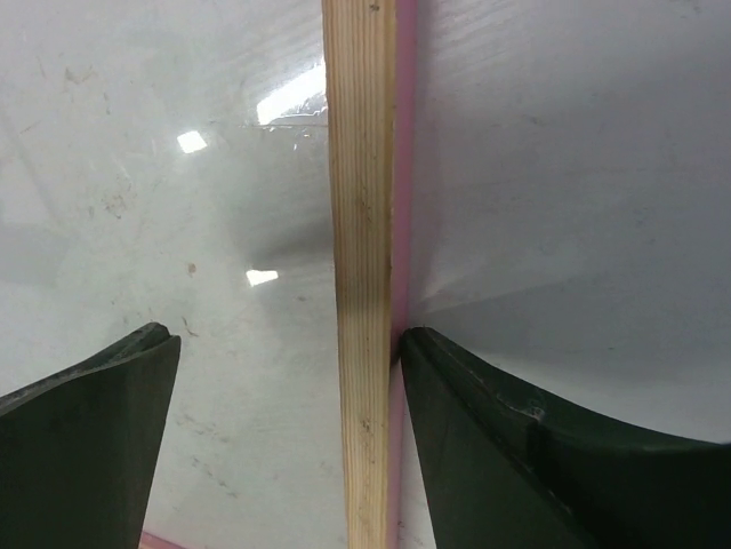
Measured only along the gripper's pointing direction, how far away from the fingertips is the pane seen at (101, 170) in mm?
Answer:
~59mm.
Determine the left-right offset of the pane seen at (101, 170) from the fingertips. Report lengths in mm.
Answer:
66mm left.
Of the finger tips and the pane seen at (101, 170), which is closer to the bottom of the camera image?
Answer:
The finger tips.
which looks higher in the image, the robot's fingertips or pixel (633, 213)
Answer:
Pixel (633, 213).
